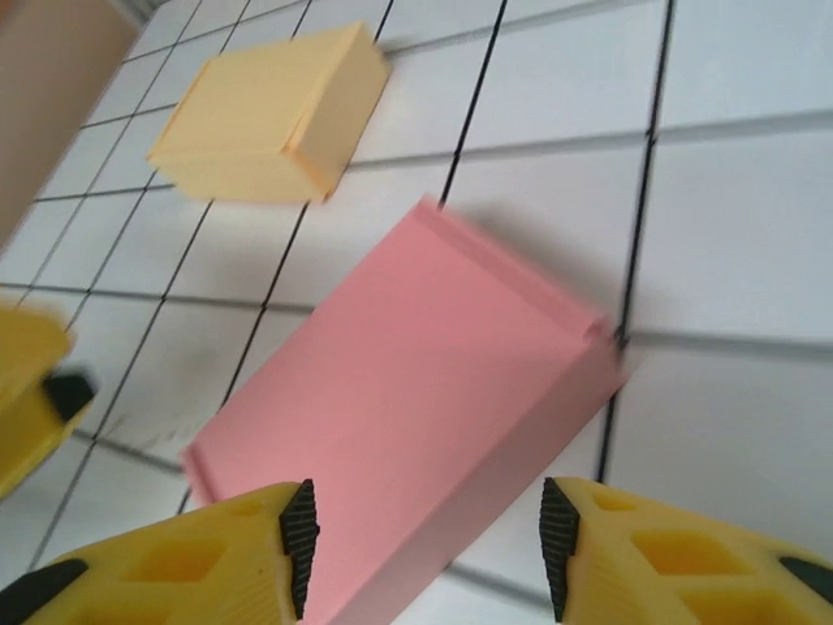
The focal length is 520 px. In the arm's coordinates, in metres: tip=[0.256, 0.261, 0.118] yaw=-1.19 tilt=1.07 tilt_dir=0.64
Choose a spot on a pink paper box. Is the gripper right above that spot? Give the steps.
Pink paper box: pixel (430, 389)
Where the gripper would land: (565, 562)
Gap right in the image ≈ -0.029 m
Gap up in the image ≈ 0.052 m
Image right, in the arm's axes = (cos(yaw), sin(yaw)) = (cos(-1.19), sin(-1.19)) = (0.372, -0.928)
Image up, in the arm's axes = (-sin(yaw), cos(yaw)) = (0.928, 0.372)
Move = gap right * image right + gap up * image up = -0.029 * (0.372, -0.928) + 0.052 * (0.928, 0.372) = (0.037, 0.046) m
New position = tip + move = (0.256, 0.261) + (0.037, 0.046) = (0.293, 0.307) m
Distance to move = sqrt(0.037^2 + 0.046^2) = 0.059 m
Lined up (within 0.02 m)? 0.059 >= 0.02, so no
